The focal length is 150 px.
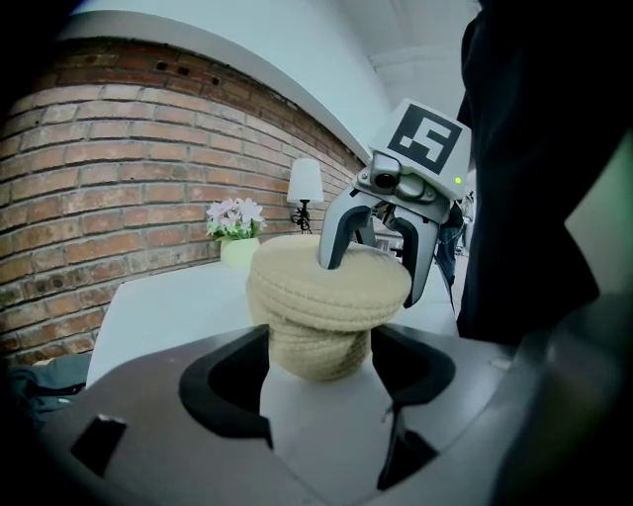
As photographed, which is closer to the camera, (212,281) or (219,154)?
(212,281)

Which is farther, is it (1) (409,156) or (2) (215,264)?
(2) (215,264)

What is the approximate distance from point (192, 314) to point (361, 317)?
0.817ft

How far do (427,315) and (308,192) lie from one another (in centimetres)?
54.1

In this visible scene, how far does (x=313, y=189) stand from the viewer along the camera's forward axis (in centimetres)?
57.0

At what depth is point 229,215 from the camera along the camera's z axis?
0.388 m

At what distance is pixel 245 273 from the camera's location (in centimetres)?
36.0

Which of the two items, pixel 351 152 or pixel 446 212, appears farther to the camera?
pixel 351 152

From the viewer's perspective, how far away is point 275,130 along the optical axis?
520 mm

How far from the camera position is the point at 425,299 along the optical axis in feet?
0.829

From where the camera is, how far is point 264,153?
20.13 inches

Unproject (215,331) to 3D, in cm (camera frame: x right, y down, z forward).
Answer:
(-13.7, 10.4, 16.0)

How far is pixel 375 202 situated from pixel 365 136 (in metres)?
1.204

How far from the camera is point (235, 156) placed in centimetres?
42.3

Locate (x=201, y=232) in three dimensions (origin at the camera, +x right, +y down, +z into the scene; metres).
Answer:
(-0.361, -0.060, 0.386)

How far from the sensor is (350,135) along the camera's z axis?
2.597ft

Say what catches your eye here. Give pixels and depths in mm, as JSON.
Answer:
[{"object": "woven box", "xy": [317, 361], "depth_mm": 94}]

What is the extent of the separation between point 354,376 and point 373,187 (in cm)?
18.2
